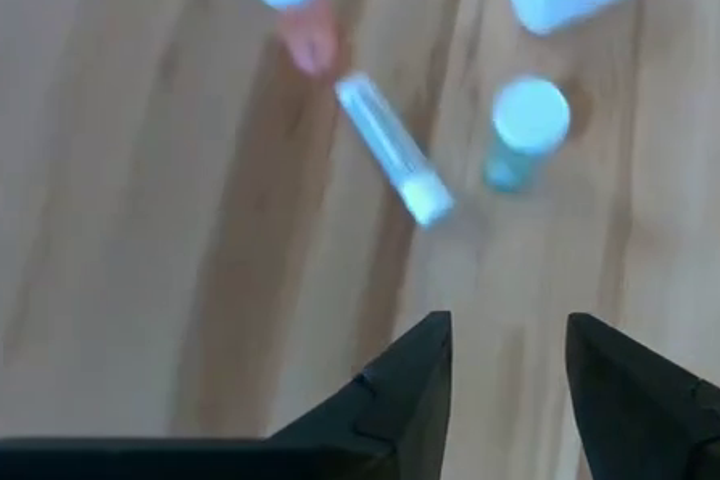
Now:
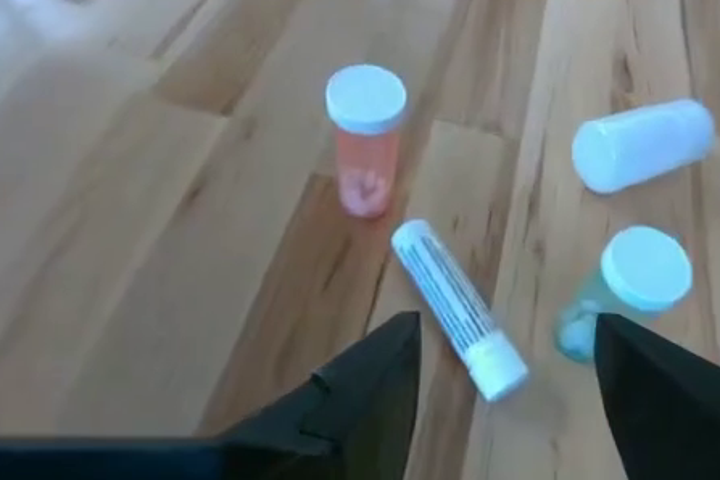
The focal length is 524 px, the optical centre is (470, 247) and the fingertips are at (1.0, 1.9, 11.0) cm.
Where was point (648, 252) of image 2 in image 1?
[533, 103]
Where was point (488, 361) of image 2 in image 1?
[422, 196]
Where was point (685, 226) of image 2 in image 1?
[620, 60]
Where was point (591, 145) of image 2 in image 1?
out of view
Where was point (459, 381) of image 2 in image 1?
[398, 209]
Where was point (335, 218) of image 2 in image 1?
[291, 76]
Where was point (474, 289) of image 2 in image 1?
[409, 136]
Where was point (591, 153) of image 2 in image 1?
out of view
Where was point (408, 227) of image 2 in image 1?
[350, 84]
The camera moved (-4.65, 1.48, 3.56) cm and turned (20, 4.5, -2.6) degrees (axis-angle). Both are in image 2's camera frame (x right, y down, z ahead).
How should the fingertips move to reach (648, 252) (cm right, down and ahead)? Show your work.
Match in image 1: (533, 103)
Lens distortion: small
Without the rotation = (533, 103) rotated by (-20, -4.5, 2.6) degrees = (492, 292)
Disparity in x = 492 − 648 = -156 px
Pixels from centre = 492 − 470 = 22 px
Depth = (focal length × move right − pixels from centre × move ahead) / disparity = (524 × (-4.65) − 22 × 3.56) / (-156) = (-2436.6 − 78.32) / (-156) = -2514.92 / (-156) = 16.1 cm
Right of the camera = (x − centre x) × depth / focal length = (648 − 470) × 16.1 / 524 = 5.5 cm
Down from the camera = (y − centre y) × depth / focal length = (252 − 247) × 16.1 / 524 = 0.2 cm
Offset = (right, down, depth) − fingertips = (5.5, 0.2, 16.1) − (1.0, 1.9, 11.0) = (4.5, -1.7, 5.1) cm
Is that point where the fingertips would close? no
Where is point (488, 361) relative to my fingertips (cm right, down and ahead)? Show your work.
Match in image 1: (422, 196)
Lens distortion: small
Without the rotation = (422, 196) rotated by (-20, -4.5, 2.6) degrees = (376, 379)
Disparity in x = 376 − 488 = -112 px
Pixels from centre = 376 − 470 = -94 px
Depth = (focal length × move right − pixels from centre × move ahead) / disparity = (524 × (-4.65) − (-94) × 3.56) / (-112) = (-2436.6 − (-334.64)) / (-112) = -2101.96 / (-112) = 18.8 cm
Right of the camera = (x − centre x) × depth / focal length = (488 − 470) × 18.8 / 524 = 0.6 cm
Down from the camera = (y − centre y) × depth / focal length = (361 − 247) × 18.8 / 524 = 4.1 cm
Offset = (right, down, depth) − fingertips = (0.6, 4.1, 18.8) − (1.0, 1.9, 11.0) = (-0.4, 2.2, 7.8) cm
Is that point where the fingertips would close? no
